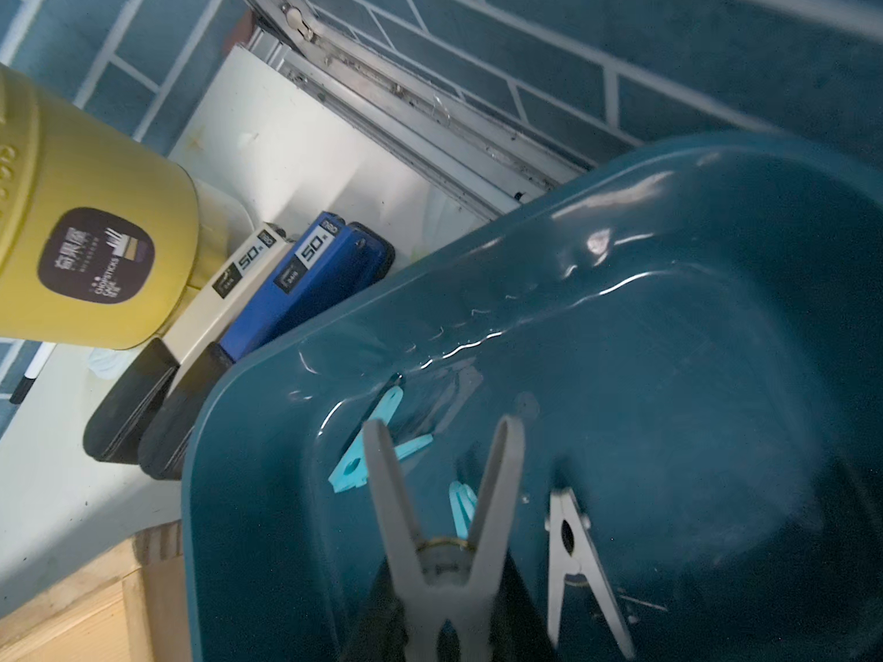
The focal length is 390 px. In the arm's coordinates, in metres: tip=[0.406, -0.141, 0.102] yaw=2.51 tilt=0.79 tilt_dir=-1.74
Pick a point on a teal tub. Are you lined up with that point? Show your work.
Teal tub: pixel (658, 256)
Going straight down, the gripper lands at: (440, 549)
Error right in the image ≈ 0.062 m
Error up in the image ≈ 0.090 m
Image right, in the arm's axes = (cos(yaw), sin(yaw)) = (cos(2.51), sin(2.51)) = (-0.807, 0.590)
Image up, in the arm's axes = (-sin(yaw), cos(yaw)) = (-0.590, -0.807)
Move = error right × image right + error up × image up = 0.062 × (-0.807, 0.590) + 0.090 × (-0.590, -0.807) = (-0.103, -0.036) m
Target = tip + move = (0.406, -0.141) + (-0.103, -0.036) = (0.303, -0.177) m
Length of the move = √((-0.103)² + (-0.036)²) = 0.109 m
Lined up (within 0.02 m)? 0.109 ≥ 0.02, so no
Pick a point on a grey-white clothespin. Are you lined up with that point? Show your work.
Grey-white clothespin: pixel (442, 545)
Going straight down, the gripper lands at: (440, 549)
Error right in the image ≈ 0.004 m
Error up in the image ≈ 0.004 m
Image right, in the arm's axes = (cos(yaw), sin(yaw)) = (cos(2.51), sin(2.51)) = (-0.807, 0.590)
Image up, in the arm's axes = (-sin(yaw), cos(yaw)) = (-0.590, -0.807)
Move = error right × image right + error up × image up = 0.004 × (-0.807, 0.590) + 0.004 × (-0.590, -0.807) = (-0.006, -0.001) m
Target = tip + move = (0.406, -0.141) + (-0.006, -0.001) = (0.400, -0.142) m
Length of the move = √((-0.006)² + (-0.001)²) = 0.006 m
Lined up (within 0.02 m)? 0.006 < 0.02, so yes
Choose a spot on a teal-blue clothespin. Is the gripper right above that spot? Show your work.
Teal-blue clothespin: pixel (351, 473)
Going straight down, the gripper lands at: (440, 549)
Error right in the image ≈ -0.083 m
Error up in the image ≈ 0.005 m
Image right, in the arm's axes = (cos(yaw), sin(yaw)) = (cos(2.51), sin(2.51)) = (-0.807, 0.590)
Image up, in the arm's axes = (-sin(yaw), cos(yaw)) = (-0.590, -0.807)
Move = error right × image right + error up × image up = -0.083 × (-0.807, 0.590) + 0.005 × (-0.590, -0.807) = (0.064, -0.053) m
Target = tip + move = (0.406, -0.141) + (0.064, -0.053) = (0.470, -0.194) m
Length of the move = √(0.064² + (-0.053)²) = 0.083 m
Lined up (within 0.02 m)? 0.083 ≥ 0.02, so no
